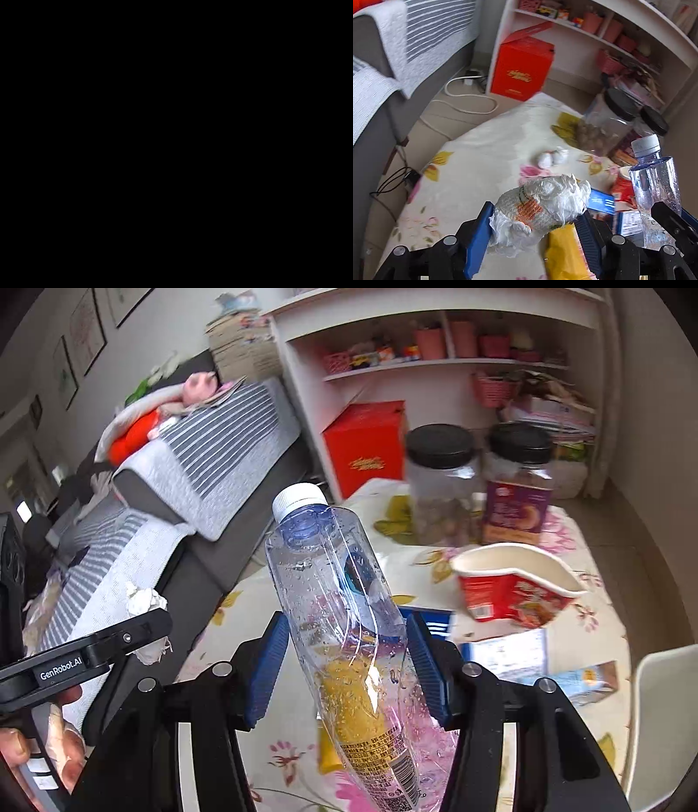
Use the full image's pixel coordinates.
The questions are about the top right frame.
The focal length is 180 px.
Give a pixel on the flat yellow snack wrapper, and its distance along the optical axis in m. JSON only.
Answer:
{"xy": [566, 257], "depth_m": 0.249}

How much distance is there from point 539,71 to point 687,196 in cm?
101.4

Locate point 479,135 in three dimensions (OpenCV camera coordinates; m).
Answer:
(-0.107, -0.011, 0.418)

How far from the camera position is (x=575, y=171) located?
15.74 inches

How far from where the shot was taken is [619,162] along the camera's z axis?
1.451 ft

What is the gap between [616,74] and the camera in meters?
0.938

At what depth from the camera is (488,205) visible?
10.7cm

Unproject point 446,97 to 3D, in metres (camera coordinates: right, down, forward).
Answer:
(-0.399, -0.224, 0.842)

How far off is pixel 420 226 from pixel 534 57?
0.804m

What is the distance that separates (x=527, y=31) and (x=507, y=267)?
1020 mm

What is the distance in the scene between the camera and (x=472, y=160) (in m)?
0.349

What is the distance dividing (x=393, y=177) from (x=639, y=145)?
688 millimetres

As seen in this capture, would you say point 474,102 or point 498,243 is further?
point 474,102

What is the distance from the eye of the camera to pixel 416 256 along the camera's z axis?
0.060 metres

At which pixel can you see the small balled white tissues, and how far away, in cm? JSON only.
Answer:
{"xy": [553, 156], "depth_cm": 38.3}

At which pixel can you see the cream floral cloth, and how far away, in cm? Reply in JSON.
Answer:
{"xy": [491, 148], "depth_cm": 39.1}

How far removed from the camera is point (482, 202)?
0.295 m

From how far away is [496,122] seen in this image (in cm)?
45.8

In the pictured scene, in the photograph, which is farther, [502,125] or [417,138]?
[417,138]

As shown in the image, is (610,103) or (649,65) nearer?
(610,103)
